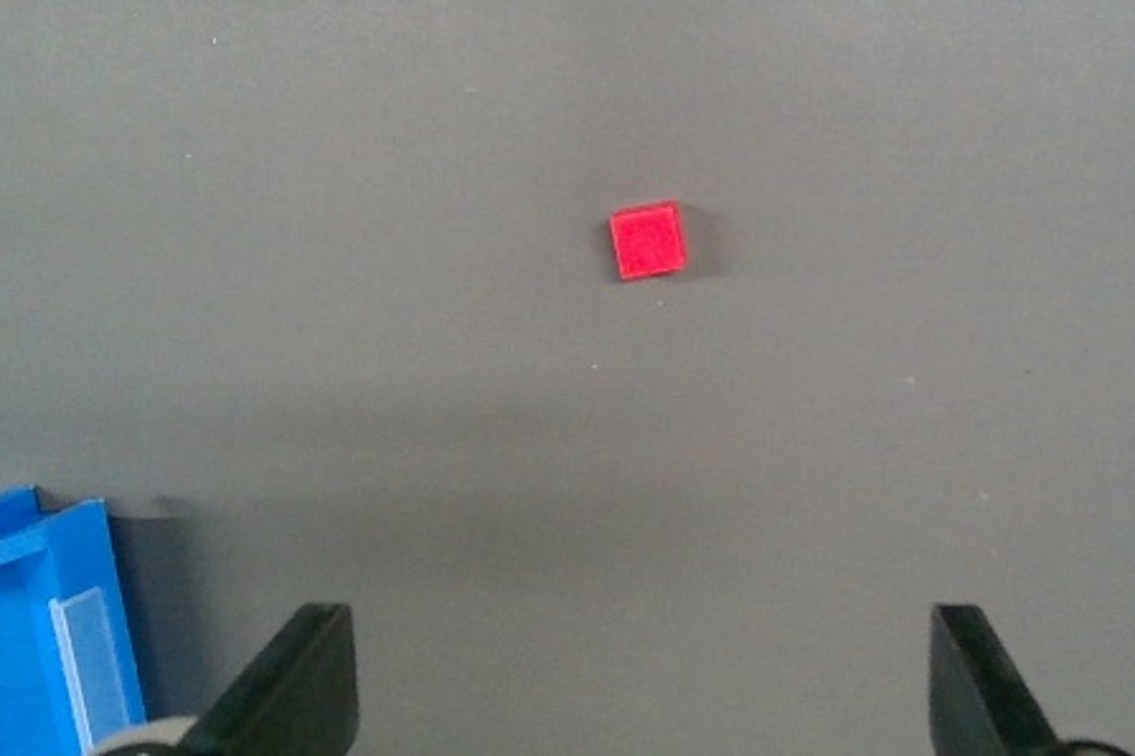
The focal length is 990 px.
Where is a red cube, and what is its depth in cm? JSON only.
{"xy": [648, 242], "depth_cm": 57.4}
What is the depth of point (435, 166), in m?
0.582
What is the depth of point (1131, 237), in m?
0.570
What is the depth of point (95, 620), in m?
0.583
